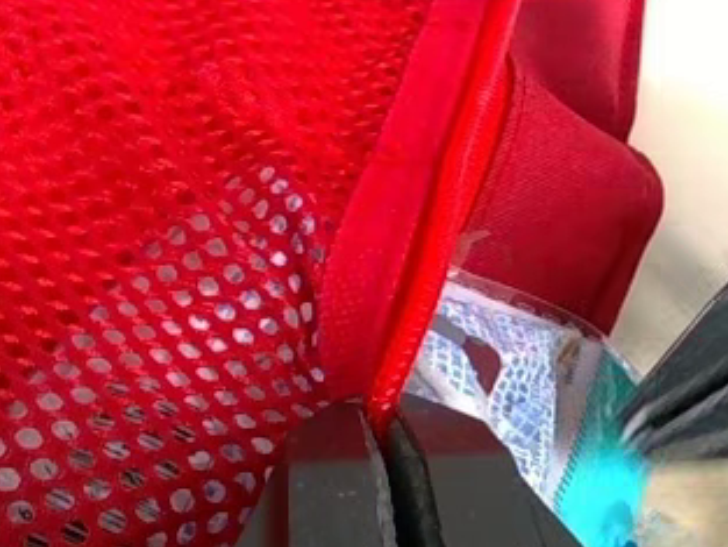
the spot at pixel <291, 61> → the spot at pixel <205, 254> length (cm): 3.4
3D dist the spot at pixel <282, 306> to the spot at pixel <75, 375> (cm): 2.7
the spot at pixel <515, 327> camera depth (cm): 12.3
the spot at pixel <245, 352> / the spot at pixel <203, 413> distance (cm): 0.9
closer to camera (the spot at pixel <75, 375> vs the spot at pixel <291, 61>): spot at pixel <75, 375>
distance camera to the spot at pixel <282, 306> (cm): 11.2
